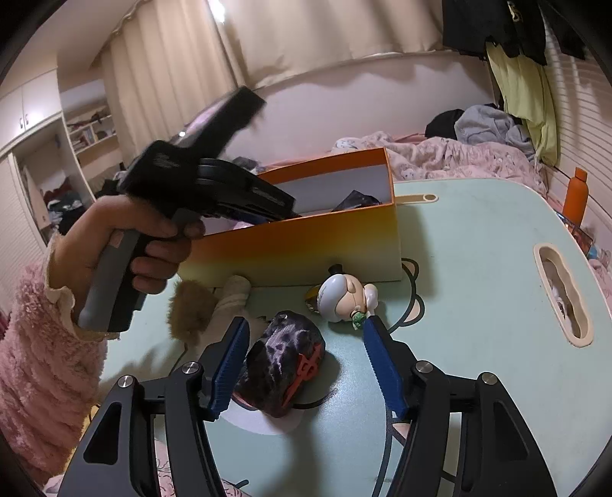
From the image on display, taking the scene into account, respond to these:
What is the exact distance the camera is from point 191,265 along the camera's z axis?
0.230m

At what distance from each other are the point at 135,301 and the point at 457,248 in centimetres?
25.9

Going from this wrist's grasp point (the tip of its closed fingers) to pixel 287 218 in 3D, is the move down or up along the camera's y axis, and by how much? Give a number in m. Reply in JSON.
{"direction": "up", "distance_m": 0.068}

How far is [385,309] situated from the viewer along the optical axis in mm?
160

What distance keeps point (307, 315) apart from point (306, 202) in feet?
0.506

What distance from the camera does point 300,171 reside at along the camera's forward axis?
0.259m

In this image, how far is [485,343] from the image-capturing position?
0.110 m

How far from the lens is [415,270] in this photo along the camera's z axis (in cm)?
17.7

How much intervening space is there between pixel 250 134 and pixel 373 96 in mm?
860

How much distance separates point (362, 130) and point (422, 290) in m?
1.343

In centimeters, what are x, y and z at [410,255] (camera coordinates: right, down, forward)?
(9.1, -0.4, 19.1)

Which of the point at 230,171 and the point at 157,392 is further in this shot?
the point at 230,171

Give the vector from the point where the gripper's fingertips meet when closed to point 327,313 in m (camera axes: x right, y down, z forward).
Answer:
(0.013, -0.003, 0.018)

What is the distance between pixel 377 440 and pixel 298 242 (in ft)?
0.452

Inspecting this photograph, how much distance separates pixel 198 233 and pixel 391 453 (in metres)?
0.190

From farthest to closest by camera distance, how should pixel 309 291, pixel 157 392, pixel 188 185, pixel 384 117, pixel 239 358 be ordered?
1. pixel 384 117
2. pixel 309 291
3. pixel 188 185
4. pixel 239 358
5. pixel 157 392

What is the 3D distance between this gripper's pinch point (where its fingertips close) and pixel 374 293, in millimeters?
49

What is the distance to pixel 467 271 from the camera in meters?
0.155

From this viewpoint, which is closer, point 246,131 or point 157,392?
point 157,392

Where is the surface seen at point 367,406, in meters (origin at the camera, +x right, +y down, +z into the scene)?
(0.035, 0.084, 0.113)

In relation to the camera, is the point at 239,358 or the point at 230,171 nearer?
the point at 239,358

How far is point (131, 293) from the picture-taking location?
0.423 feet

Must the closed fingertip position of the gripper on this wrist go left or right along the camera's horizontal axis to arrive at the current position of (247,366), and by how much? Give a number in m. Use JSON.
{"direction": "left", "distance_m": 0.032}

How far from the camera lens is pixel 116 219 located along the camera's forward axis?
11.1cm

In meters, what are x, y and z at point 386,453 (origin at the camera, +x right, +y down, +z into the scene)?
(0.042, 0.101, 0.087)

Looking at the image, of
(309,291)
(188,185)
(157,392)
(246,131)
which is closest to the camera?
(157,392)

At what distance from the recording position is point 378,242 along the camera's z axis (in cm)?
15.3
